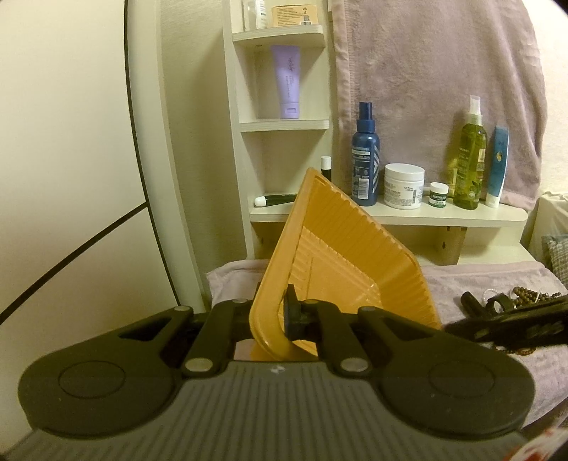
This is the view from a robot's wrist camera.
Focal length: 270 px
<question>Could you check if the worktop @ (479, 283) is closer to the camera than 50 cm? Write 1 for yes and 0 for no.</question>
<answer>1</answer>
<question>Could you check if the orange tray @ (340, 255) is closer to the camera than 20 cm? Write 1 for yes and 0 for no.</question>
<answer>0</answer>
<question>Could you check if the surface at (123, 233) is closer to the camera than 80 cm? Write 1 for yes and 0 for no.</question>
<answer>1</answer>
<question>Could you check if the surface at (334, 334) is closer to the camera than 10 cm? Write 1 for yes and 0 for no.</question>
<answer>1</answer>
